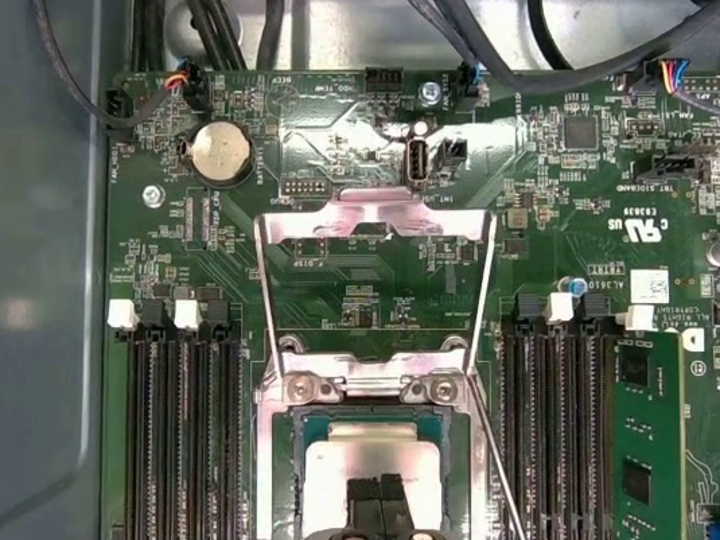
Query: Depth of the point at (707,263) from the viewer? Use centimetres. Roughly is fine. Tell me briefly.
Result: The camera is separated from the point at (707,263) by 18 centimetres.
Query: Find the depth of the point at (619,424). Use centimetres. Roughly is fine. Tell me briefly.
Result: The estimated depth of the point at (619,424) from the camera is 17 centimetres.
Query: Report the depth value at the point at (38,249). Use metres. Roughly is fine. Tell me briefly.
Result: In this image, the depth of the point at (38,249) is roughly 0.15 metres.
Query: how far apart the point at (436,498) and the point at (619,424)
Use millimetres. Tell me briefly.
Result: Measured point to point, the point at (436,498) and the point at (619,424) are 62 millimetres apart.
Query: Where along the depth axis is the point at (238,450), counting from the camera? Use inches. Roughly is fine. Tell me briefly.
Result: The point at (238,450) has a depth from the camera of 7 inches.
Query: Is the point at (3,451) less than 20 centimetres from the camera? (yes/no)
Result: yes
